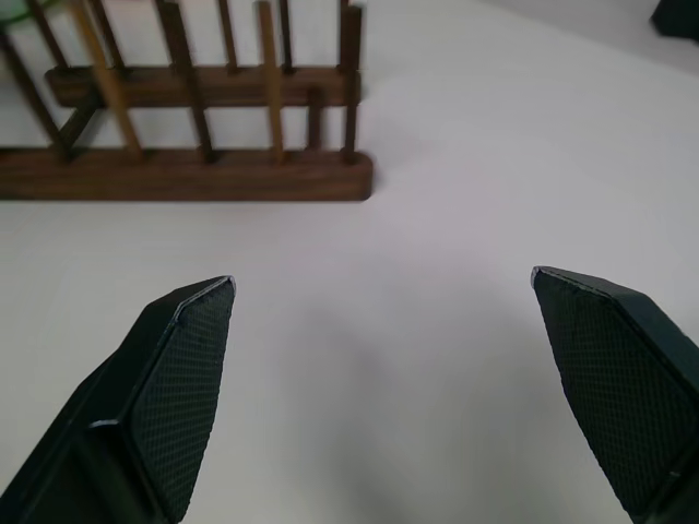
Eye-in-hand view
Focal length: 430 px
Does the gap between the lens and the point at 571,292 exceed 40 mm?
yes

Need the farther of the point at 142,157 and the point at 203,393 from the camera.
the point at 142,157

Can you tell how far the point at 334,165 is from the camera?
around 230 mm

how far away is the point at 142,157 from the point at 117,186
around 22 mm

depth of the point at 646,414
around 65 mm

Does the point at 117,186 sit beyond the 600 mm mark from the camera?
no

